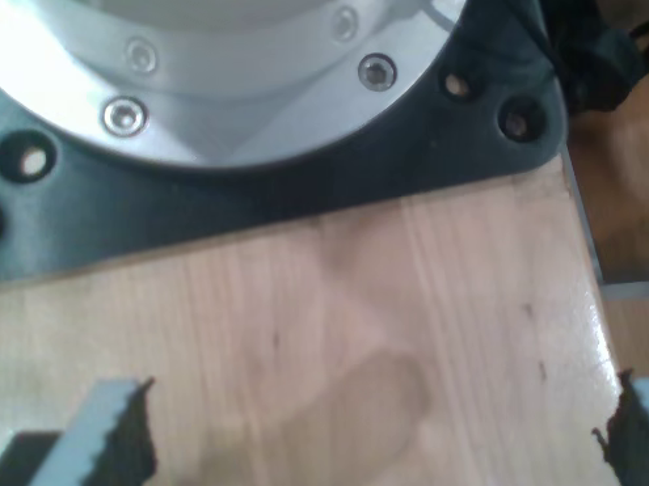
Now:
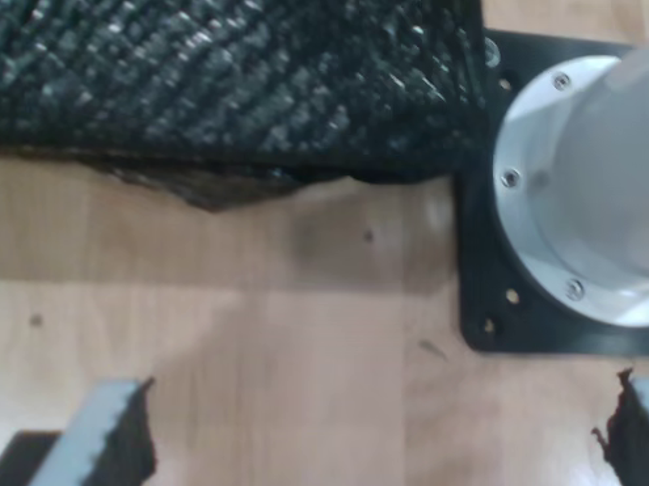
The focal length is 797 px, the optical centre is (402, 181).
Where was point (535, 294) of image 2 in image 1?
[69, 144]
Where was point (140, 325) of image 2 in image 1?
out of view
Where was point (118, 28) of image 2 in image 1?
out of view
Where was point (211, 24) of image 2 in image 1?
out of view
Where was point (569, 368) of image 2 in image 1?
[182, 271]
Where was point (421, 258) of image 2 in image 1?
out of view
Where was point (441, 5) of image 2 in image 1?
out of view
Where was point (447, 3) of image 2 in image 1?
out of view
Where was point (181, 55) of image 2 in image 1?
out of view
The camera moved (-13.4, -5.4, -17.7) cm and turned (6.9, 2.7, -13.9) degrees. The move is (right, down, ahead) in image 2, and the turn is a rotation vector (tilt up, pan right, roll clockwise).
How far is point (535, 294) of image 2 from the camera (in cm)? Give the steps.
Match in image 1: (69, 144)
Lens distortion: small
With the camera's turn undone = (69, 144) rotated by (-6.9, -2.7, 13.9) degrees = (33, 154)
Shift in x = 33 - 535 = -502 px
Pixels from centre = 33 - 402 = -369 px
Depth = (focal length · move right - pixels from centre · move ahead) / shift = (797 · (-13.4) - (-369) · (-17.7)) / (-502) = (-10679.8 - 6531.3) / (-502) = -17211.1 / (-502) = 34.3 cm
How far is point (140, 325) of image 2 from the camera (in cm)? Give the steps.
Match in image 1: out of view, so can't triangulate
Depth by eye ≈ 30.8 cm
